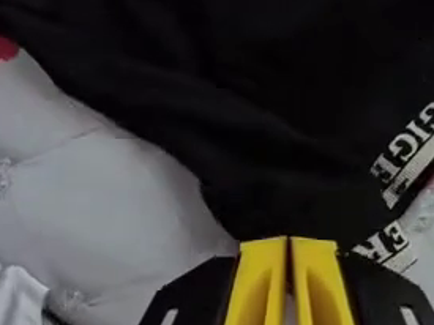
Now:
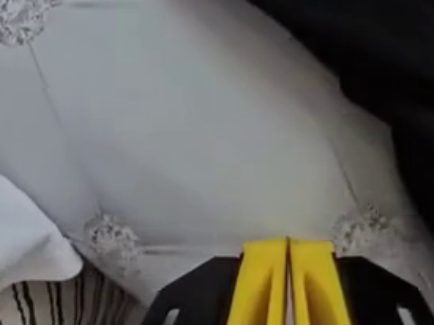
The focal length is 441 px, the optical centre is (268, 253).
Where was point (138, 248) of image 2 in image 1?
[84, 303]
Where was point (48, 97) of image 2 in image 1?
[20, 222]
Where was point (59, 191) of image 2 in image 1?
[37, 278]
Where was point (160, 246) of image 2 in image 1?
[97, 298]
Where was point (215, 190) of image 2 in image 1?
[114, 253]
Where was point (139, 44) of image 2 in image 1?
[60, 179]
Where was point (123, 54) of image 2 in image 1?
[53, 187]
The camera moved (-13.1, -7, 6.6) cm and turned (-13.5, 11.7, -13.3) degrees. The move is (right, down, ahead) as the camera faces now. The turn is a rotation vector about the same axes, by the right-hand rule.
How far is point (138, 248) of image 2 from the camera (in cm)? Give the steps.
In image 1: (84, 303)
Lens distortion: too large to triangulate
Estimated depth ~ 21.0 cm
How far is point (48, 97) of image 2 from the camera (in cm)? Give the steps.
In image 1: (20, 222)
Lens distortion: too large to triangulate
Estimated depth ~ 18.9 cm
